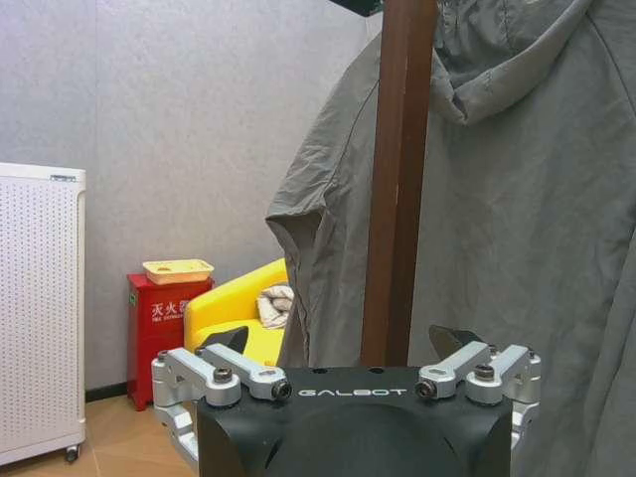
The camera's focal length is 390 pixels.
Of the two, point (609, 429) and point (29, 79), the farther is point (29, 79).
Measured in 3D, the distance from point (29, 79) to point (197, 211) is 79 centimeters.
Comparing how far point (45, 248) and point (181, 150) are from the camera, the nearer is point (45, 248).
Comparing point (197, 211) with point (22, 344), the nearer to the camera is point (22, 344).
